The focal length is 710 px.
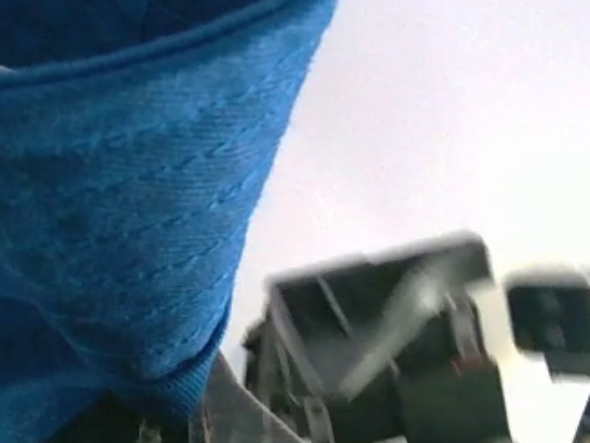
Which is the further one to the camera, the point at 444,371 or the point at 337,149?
the point at 337,149

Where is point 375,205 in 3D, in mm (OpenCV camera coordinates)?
(96, -20, 887)

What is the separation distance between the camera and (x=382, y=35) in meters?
0.804

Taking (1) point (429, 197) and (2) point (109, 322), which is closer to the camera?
(2) point (109, 322)

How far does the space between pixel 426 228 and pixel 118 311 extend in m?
0.824

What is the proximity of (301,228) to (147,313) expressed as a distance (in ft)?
2.641

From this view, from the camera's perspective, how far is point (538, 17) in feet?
2.609

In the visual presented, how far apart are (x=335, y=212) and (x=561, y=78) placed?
0.293 m

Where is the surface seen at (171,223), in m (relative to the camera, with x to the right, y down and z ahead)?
(-0.016, 0.000, 0.091)

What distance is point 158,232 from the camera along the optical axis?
0.297ft

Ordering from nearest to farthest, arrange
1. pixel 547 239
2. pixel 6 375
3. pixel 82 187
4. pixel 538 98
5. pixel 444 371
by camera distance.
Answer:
pixel 82 187
pixel 6 375
pixel 444 371
pixel 538 98
pixel 547 239

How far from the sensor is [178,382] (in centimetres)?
9.3

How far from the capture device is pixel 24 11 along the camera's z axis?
0.144 meters

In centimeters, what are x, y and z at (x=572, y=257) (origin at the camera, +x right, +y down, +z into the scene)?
(33.5, 4.4, 91.1)

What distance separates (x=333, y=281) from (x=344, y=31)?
0.539 m

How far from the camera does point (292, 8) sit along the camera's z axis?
7.7cm

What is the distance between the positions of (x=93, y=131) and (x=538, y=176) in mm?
852

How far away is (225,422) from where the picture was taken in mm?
83

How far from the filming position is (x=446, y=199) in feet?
2.894

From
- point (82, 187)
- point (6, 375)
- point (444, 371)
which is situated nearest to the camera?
point (82, 187)

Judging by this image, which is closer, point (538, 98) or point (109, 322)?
point (109, 322)

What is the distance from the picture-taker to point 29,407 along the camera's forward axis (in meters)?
0.160

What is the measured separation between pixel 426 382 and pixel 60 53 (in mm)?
270
